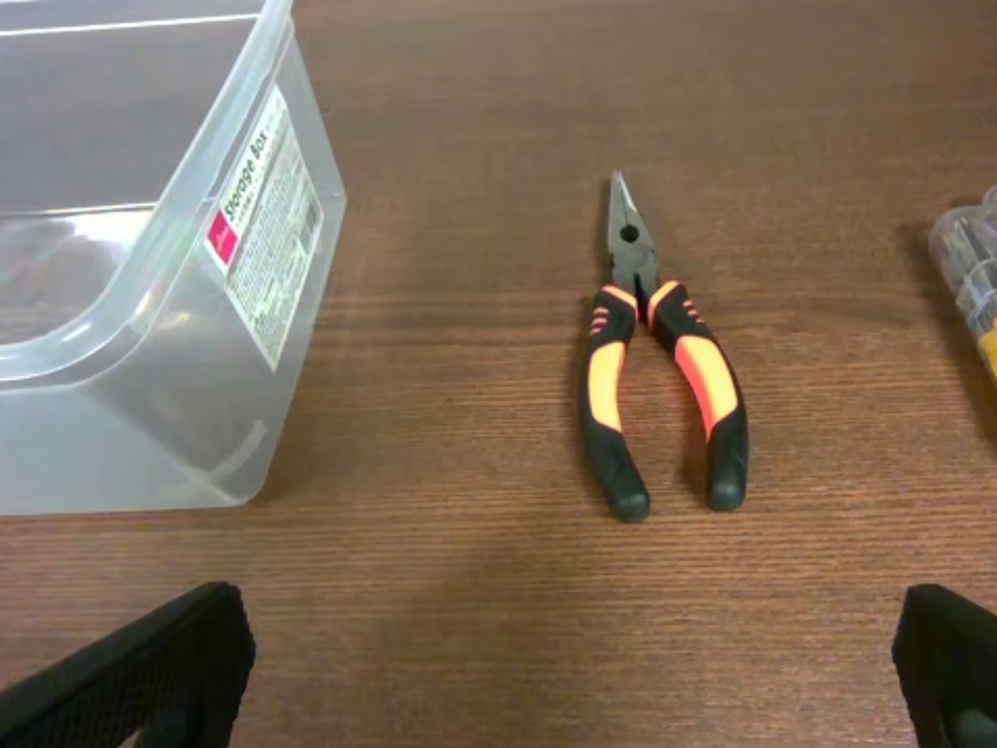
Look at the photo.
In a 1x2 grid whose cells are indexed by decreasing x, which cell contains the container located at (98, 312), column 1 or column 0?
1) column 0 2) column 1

2) column 1

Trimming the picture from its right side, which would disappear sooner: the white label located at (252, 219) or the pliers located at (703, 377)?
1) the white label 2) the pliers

2) the pliers

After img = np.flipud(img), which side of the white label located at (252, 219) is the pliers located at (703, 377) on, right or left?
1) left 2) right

2) right

